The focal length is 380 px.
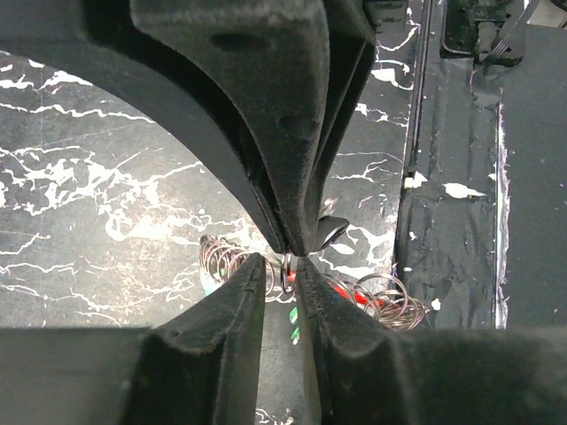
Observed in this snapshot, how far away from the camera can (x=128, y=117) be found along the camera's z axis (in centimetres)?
33.2

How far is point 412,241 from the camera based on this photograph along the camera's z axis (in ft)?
0.909

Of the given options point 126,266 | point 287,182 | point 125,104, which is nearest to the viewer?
point 287,182

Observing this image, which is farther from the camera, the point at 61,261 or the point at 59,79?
the point at 59,79

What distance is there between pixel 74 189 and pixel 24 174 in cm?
4.9

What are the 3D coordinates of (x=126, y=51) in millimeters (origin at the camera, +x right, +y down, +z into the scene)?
(-23, -23, 56)

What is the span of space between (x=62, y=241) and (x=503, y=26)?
1.353 feet

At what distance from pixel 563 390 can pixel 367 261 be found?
24.6cm

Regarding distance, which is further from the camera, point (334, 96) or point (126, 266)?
point (126, 266)

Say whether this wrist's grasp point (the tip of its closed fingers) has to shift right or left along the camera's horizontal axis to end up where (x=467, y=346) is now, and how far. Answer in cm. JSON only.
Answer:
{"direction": "right", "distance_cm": 1.7}

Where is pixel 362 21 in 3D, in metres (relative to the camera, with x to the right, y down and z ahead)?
(0.019, -0.045, 0.091)

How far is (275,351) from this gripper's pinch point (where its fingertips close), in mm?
126

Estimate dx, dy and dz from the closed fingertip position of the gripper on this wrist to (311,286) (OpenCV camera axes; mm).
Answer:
(9, 1, -44)

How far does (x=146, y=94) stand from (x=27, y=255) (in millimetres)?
279

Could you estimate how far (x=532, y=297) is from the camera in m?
0.254

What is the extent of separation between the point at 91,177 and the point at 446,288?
28.5cm

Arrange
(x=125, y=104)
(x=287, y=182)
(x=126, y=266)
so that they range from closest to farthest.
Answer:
(x=287, y=182) < (x=126, y=266) < (x=125, y=104)

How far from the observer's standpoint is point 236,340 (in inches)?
2.69

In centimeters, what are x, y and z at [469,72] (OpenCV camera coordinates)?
(16.2, -12.3, 33.2)

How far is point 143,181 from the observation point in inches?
12.07

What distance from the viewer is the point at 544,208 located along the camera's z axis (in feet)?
0.911

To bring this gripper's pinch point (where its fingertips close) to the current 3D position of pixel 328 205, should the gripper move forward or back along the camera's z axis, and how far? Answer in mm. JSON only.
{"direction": "forward", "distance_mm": 141}

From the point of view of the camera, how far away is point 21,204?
30.5cm

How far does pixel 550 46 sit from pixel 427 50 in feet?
0.352

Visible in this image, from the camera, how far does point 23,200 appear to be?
0.307 m

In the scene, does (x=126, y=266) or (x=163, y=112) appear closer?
(x=163, y=112)

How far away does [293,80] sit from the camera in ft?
0.198
